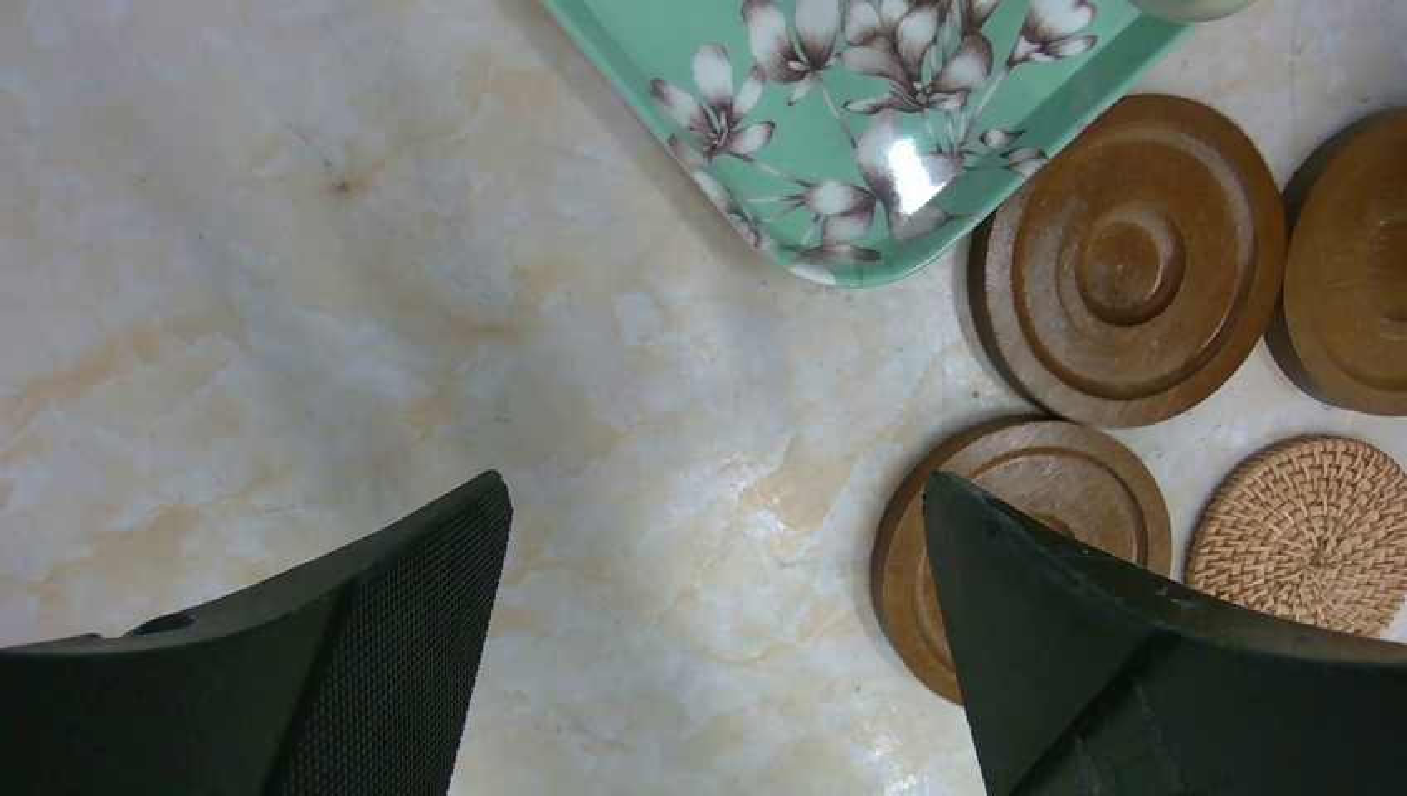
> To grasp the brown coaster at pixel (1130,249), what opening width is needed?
approximately 11.0 cm
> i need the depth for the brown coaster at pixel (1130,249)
approximately 23.7 cm
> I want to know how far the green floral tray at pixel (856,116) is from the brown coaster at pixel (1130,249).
approximately 10.3 cm
